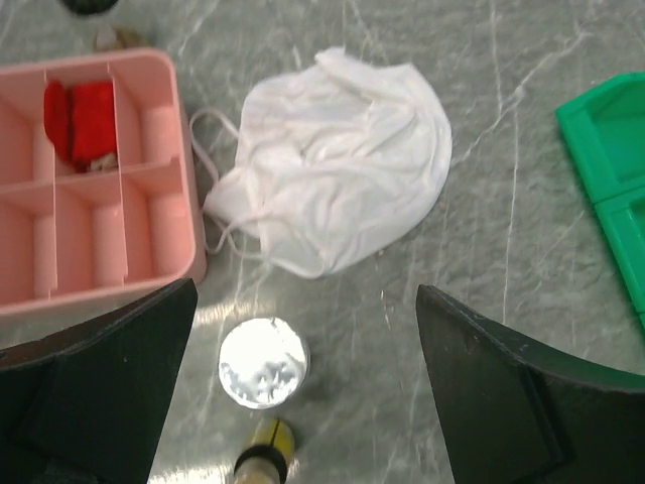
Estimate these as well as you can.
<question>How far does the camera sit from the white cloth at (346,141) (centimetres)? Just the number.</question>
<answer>43.6</answer>
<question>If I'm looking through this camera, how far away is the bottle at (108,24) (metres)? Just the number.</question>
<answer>0.411</answer>
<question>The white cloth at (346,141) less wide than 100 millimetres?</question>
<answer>No</answer>
